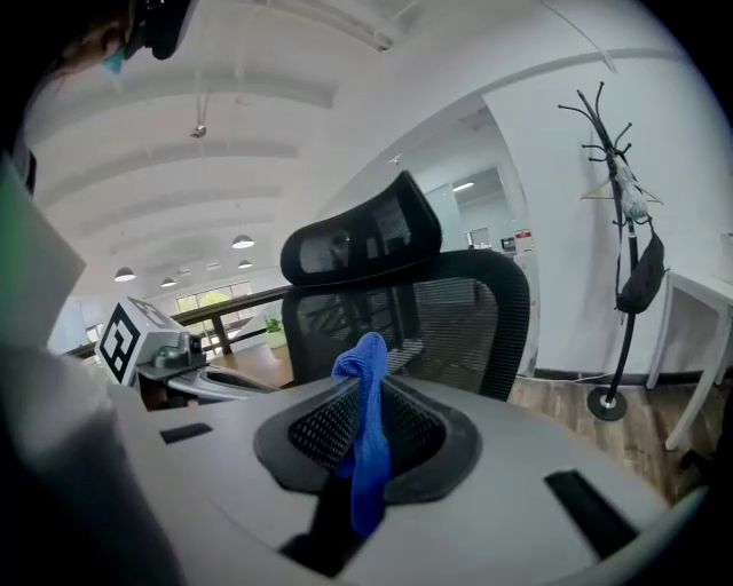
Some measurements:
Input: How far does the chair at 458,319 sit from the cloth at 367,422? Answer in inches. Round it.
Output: 7 inches
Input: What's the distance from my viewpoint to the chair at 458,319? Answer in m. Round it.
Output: 0.23 metres
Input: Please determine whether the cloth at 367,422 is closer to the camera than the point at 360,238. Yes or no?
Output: yes
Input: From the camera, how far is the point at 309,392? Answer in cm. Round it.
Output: 8 centimetres
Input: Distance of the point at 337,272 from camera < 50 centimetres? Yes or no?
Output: yes
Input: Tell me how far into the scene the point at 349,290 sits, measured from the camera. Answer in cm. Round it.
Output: 34 centimetres
